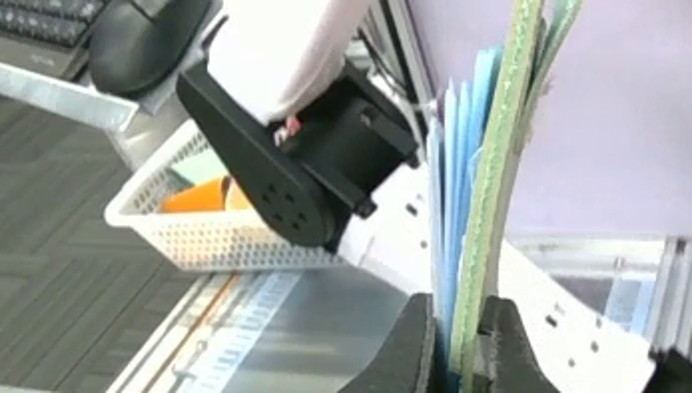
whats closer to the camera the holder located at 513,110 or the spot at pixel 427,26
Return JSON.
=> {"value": "holder located at 513,110"}
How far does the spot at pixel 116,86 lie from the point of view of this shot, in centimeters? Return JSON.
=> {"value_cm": 55.8}
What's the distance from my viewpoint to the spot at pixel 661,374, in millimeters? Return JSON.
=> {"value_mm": 480}
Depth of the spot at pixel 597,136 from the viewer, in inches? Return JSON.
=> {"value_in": 29.7}
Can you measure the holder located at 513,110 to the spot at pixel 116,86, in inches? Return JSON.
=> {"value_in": 18.3}
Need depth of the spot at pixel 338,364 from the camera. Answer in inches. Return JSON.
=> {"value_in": 31.7}
